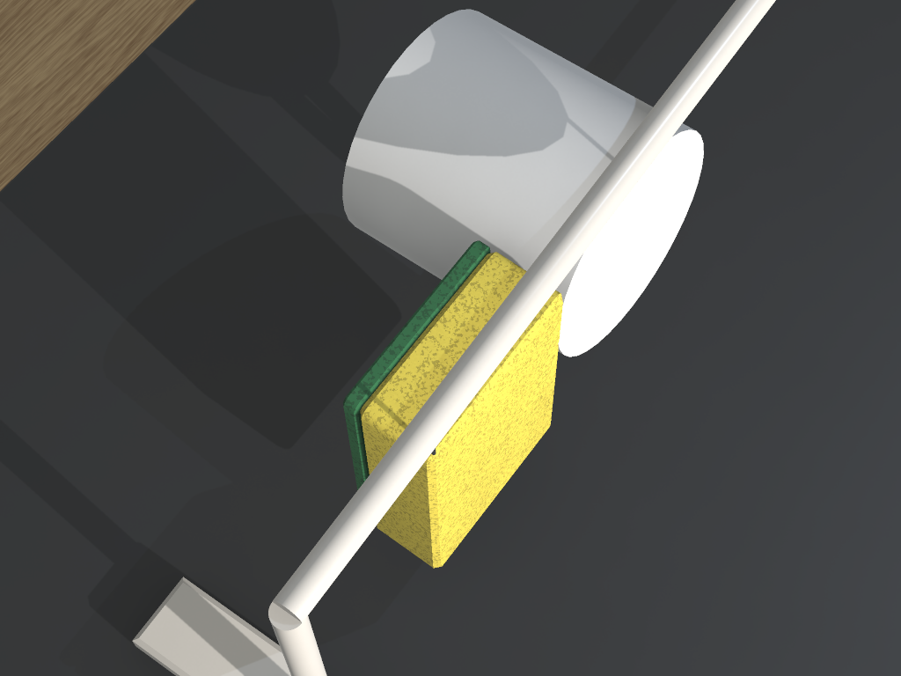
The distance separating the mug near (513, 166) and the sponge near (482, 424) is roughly 85 millimetres.
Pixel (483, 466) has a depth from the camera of 627 millimetres.
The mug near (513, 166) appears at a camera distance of 600 millimetres.
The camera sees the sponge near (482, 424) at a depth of 591 millimetres.
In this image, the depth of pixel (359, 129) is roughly 621 millimetres.
